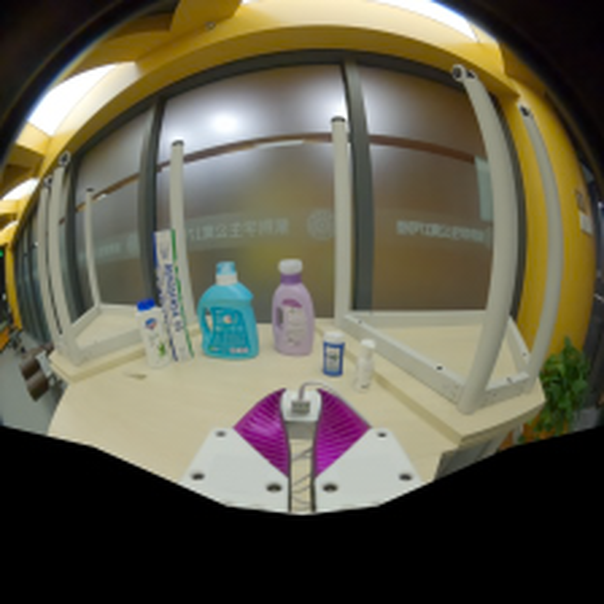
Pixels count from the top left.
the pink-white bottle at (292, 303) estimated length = 0.270 metres
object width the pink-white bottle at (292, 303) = 0.107 metres
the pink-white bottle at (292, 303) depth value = 0.639 metres
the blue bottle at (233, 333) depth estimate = 0.645 metres
